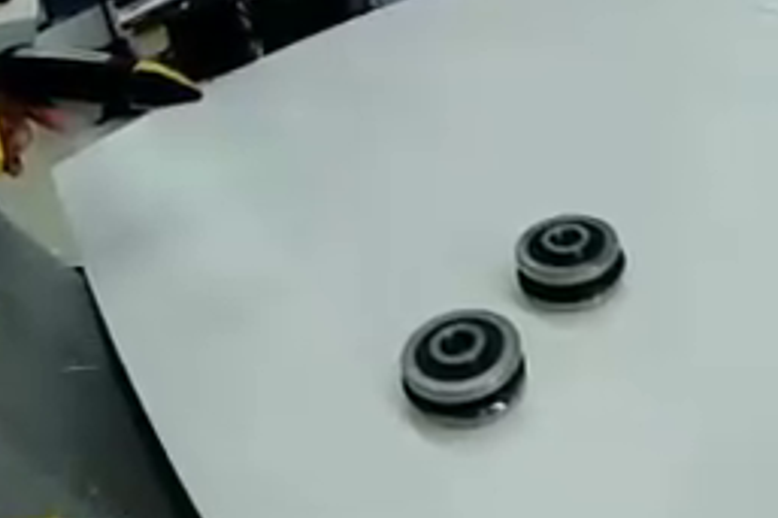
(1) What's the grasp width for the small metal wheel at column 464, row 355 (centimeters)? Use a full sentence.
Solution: The width of the small metal wheel at column 464, row 355 is 3.9 cm.
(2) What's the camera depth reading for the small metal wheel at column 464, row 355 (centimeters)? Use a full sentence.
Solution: The camera depth at the small metal wheel at column 464, row 355 is 21.1 cm.
